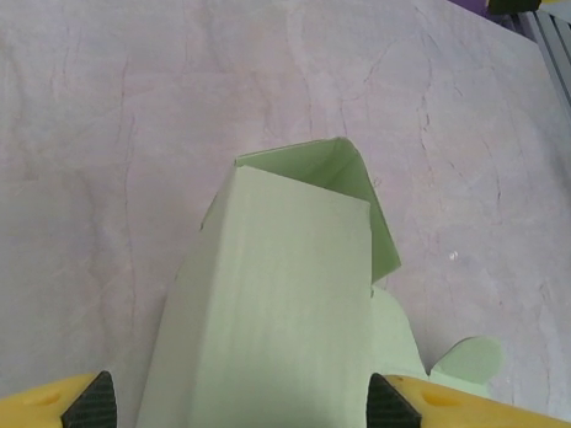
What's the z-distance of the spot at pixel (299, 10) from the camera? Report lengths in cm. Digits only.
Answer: 36.9
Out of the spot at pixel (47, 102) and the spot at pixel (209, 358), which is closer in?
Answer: spot at pixel (209, 358)
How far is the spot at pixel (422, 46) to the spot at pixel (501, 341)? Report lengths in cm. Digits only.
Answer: 25.5
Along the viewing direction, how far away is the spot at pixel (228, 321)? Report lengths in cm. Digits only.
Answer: 10.4
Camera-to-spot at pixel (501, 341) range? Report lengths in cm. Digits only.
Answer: 29.4
